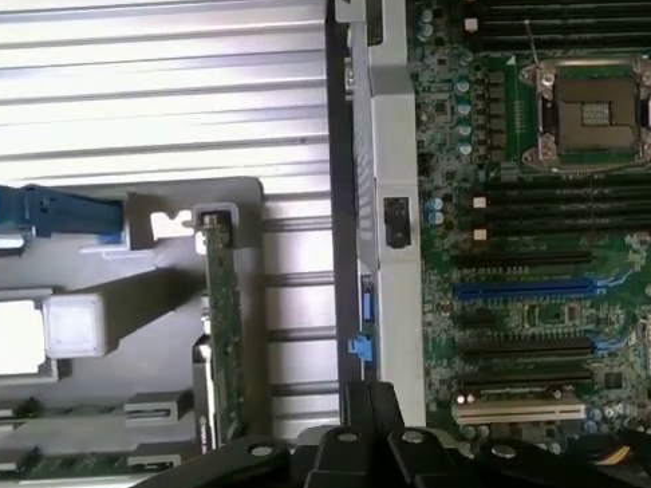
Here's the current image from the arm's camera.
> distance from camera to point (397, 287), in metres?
0.207
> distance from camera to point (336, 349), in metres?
0.381
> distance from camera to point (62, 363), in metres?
0.368
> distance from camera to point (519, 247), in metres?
0.357
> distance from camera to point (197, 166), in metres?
0.378
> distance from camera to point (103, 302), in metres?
0.235
